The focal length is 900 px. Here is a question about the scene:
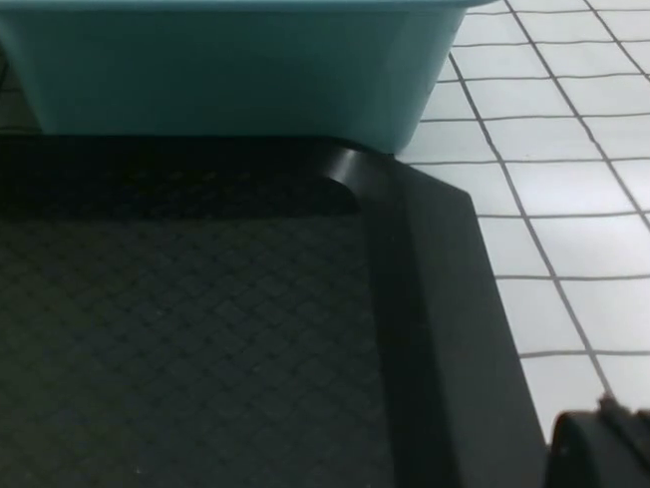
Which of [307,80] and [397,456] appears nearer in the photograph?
[397,456]

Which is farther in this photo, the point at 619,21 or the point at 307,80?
the point at 619,21

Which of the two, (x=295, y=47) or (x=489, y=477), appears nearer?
(x=489, y=477)

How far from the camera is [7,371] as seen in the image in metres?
0.308

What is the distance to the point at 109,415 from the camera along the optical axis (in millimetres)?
295

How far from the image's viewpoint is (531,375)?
1.108ft

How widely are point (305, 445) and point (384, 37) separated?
0.173 m

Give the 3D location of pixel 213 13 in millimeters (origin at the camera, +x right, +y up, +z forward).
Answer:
(-44, 92, 359)

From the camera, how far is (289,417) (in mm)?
298

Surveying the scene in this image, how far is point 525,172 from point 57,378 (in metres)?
0.242

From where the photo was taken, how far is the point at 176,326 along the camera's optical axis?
1.080 ft

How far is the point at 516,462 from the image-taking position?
0.799 feet

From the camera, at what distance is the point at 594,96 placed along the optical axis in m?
0.497

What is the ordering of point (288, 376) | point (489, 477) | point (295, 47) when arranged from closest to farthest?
point (489, 477)
point (288, 376)
point (295, 47)

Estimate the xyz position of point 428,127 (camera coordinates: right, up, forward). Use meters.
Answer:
(0.053, 0.060, 0.464)

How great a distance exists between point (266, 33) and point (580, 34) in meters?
0.259

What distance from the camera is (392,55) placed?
38.3cm

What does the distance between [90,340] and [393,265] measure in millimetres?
115

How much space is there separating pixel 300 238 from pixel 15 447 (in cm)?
14.2

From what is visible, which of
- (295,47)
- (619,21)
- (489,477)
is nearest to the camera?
(489,477)

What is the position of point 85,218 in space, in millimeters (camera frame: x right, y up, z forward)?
(-101, 11, 375)

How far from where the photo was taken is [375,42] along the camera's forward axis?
14.76 inches

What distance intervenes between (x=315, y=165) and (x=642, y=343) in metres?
0.155
